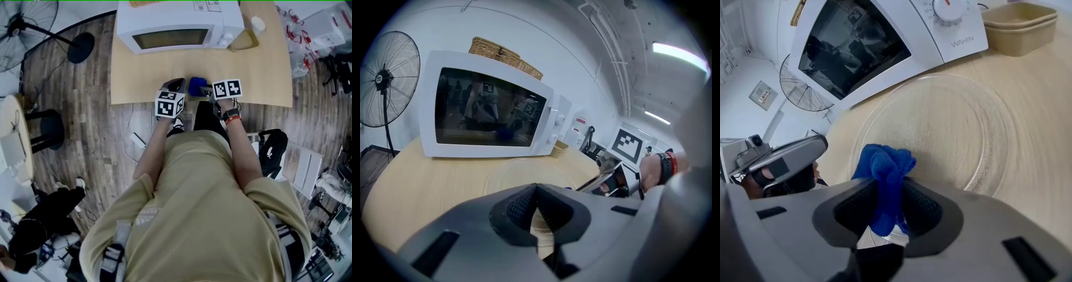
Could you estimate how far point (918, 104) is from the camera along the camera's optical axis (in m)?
0.169

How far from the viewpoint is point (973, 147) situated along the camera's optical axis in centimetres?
9.9

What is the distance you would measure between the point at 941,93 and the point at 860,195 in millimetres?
167

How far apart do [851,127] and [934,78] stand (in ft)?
0.804

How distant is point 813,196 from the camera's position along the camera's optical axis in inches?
2.23

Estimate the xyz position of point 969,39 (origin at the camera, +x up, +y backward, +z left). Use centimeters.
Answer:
(14.3, -10.0, -11.1)

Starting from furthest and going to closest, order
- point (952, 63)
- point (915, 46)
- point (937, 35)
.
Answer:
1. point (952, 63)
2. point (915, 46)
3. point (937, 35)

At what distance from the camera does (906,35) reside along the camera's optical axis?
11.6 centimetres

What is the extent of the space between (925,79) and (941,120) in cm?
10.2

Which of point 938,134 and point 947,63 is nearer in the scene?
point 938,134

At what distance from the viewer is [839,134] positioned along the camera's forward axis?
0.325 m

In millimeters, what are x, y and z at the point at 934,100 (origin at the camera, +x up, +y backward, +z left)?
(60, -153, -59)

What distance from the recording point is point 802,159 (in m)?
0.101

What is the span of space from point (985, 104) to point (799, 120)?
2887 mm

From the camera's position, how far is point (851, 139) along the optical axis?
0.857 feet

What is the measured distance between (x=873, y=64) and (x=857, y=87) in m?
0.088

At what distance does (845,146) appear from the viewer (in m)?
0.265

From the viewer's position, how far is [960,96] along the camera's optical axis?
0.422 feet

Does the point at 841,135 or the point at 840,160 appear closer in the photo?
the point at 840,160

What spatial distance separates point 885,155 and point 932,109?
9.4 centimetres

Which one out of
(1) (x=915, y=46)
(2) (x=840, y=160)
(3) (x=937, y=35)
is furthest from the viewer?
(2) (x=840, y=160)

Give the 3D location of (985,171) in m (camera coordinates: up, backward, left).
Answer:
(-0.030, -0.084, -0.082)

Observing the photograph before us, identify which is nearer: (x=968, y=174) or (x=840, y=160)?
(x=968, y=174)
